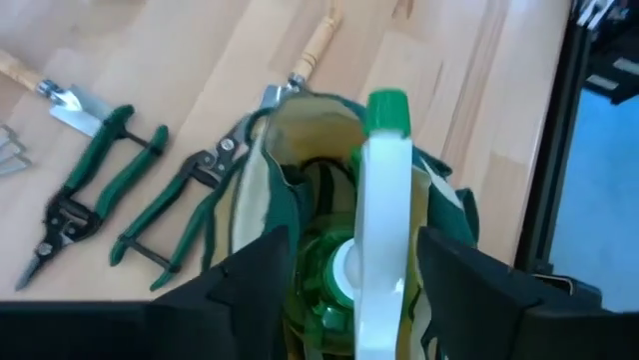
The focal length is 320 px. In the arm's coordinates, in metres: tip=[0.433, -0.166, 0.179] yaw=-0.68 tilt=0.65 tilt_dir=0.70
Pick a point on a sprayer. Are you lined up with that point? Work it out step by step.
Sprayer: pixel (377, 240)
Where the gripper would land if it went straight down: (352, 239)
Error right in the image: about 0.007 m
Error up in the image: about -0.001 m
Image right, in the arm's axes = (cos(yaw), sin(yaw)) = (cos(-0.68), sin(-0.68)) = (0.778, -0.629)
Image up, in the arm's axes = (-sin(yaw), cos(yaw)) = (0.629, 0.778)
Move = error right * image right + error up * image up = 0.007 * (0.778, -0.629) + (-0.001) * (0.629, 0.778) = (0.005, -0.005) m
Target = tip + move = (0.433, -0.166) + (0.005, -0.005) = (0.438, -0.171) m
Distance to move = sqrt(0.005^2 + (-0.005)^2) = 0.007 m
Lined up (within 0.02 m)? 0.007 < 0.02, so yes
